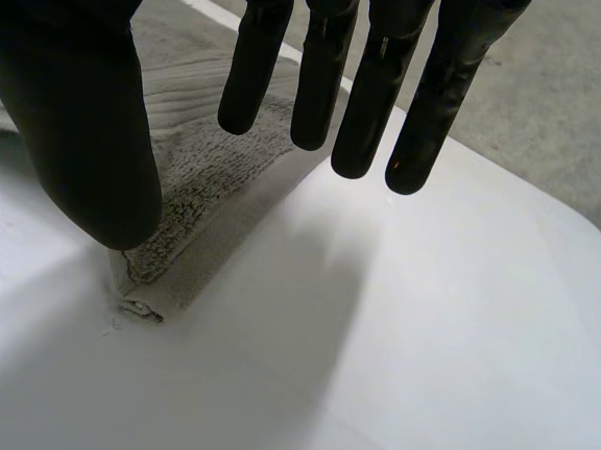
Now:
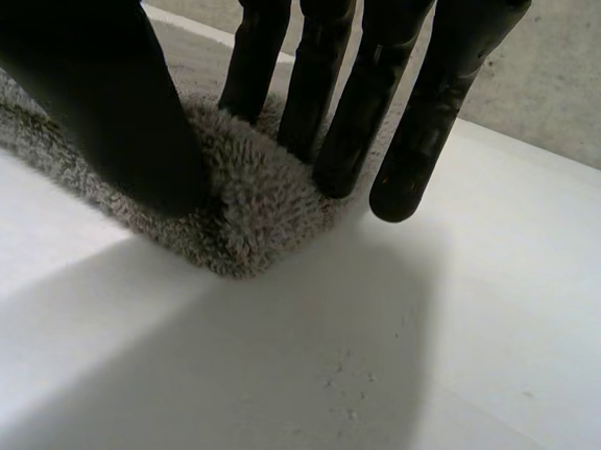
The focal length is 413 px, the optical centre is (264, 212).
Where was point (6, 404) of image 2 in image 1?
out of view
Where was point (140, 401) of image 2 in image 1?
out of view
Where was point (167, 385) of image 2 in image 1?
out of view
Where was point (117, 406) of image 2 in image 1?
out of view
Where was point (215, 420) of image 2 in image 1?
out of view
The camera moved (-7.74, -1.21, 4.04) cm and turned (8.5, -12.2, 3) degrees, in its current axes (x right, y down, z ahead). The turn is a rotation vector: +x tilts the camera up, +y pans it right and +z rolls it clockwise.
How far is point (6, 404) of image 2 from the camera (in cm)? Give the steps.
In image 1: out of view, so can't triangulate
Depth by eye: about 7.5 cm
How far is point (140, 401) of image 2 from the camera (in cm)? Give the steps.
In image 1: out of view, so can't triangulate
Depth by eye: about 8.1 cm
